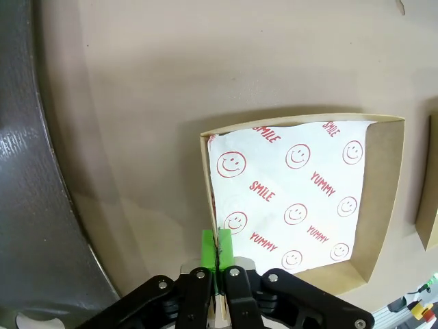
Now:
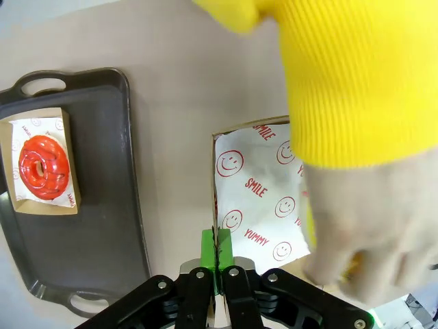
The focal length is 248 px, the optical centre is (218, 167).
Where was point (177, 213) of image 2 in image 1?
[141, 116]
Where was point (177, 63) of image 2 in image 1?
out of view
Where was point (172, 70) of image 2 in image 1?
out of view
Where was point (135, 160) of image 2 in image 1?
[46, 20]
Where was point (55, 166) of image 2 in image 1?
out of view
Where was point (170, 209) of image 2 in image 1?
[124, 109]
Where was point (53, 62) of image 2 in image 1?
out of view
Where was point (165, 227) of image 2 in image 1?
[120, 159]
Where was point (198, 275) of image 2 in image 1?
on the gripper
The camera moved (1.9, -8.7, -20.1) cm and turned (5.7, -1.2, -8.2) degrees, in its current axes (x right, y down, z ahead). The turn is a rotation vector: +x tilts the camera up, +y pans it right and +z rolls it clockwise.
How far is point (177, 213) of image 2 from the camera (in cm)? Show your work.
Same point in image 1: (141, 116)
Lens distortion: small
Without the rotation = (141, 116) rotated by (-5.7, 1.2, 8.2) degrees = (154, 132)
Parallax in y = 132 − 213 = -81 px
Pixels from centre = 132 − 167 = -35 px
Depth = (focal length × move down − pixels from centre × move ahead) ÷ parallax = (248 × (-8.7) − (-35) × (-20.1)) ÷ (-81) = (-2157.6 − 703.5) ÷ (-81) = -2861.1 ÷ (-81) = 35.3 cm
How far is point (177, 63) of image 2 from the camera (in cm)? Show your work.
Same point in image 1: out of view, so can't triangulate
Estimated depth ≈ 29.5 cm
